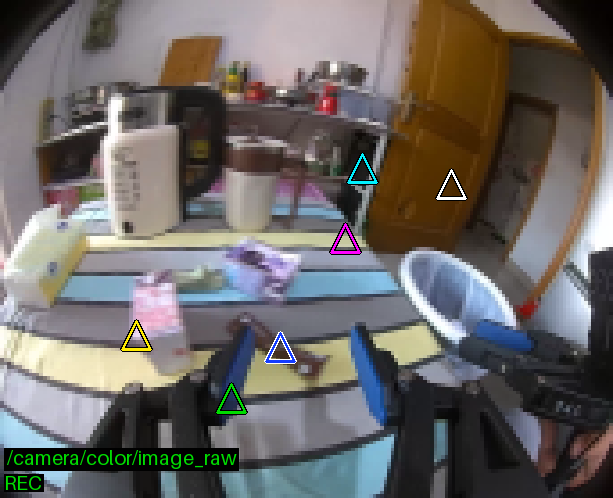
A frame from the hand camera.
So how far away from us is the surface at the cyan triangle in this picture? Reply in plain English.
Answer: By my estimate, the surface at the cyan triangle is 116.5 centimetres from the camera.
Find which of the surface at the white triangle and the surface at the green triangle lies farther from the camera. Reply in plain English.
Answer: Checking the surface at the white triangle against the surface at the green triangle, the farther from the camera turns out to be the surface at the white triangle.
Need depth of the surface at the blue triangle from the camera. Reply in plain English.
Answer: From where the picture was taken, the surface at the blue triangle is about 19.6 centimetres away.
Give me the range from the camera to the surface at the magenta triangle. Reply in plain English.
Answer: Measured from the camera, the surface at the magenta triangle is 39.2 centimetres away.
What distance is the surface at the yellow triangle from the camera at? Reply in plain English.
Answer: The surface at the yellow triangle lies at roughly 12.4 centimetres from the camera.
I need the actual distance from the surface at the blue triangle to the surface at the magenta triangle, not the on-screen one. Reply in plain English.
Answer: Between the surface at the blue triangle and the surface at the magenta triangle, the distance is 24.6 centimetres.
